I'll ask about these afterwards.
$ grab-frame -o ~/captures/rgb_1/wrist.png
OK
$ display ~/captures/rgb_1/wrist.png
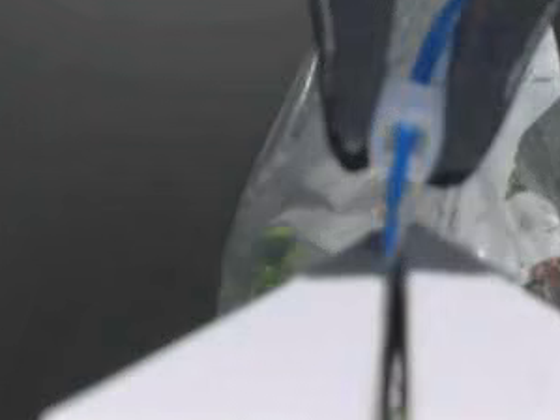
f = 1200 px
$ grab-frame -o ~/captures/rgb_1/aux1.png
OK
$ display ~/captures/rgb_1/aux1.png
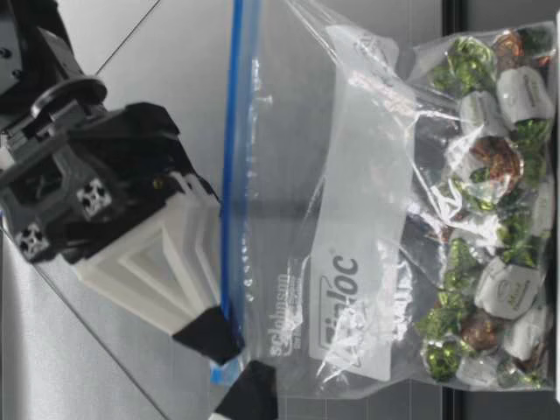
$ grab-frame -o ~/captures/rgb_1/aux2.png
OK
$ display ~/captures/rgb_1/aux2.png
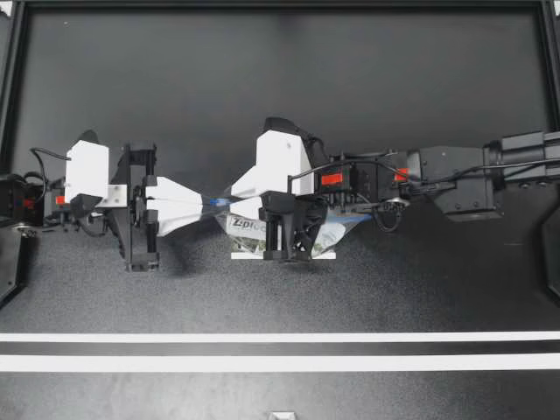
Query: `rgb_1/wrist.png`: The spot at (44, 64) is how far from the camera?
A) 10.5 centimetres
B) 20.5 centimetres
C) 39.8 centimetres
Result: C)
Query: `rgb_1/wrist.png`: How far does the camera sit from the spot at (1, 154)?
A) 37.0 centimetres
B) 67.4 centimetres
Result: A)
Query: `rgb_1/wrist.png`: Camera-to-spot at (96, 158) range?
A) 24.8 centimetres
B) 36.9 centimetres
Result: B)
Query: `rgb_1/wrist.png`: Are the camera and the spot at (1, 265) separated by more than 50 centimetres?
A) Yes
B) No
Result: B)
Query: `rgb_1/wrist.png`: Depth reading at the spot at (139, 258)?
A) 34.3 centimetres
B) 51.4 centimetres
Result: A)
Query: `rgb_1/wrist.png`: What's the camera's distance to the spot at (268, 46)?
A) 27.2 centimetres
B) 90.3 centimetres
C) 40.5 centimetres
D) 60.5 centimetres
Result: C)
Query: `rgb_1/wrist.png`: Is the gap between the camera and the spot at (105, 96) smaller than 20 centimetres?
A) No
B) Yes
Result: A)
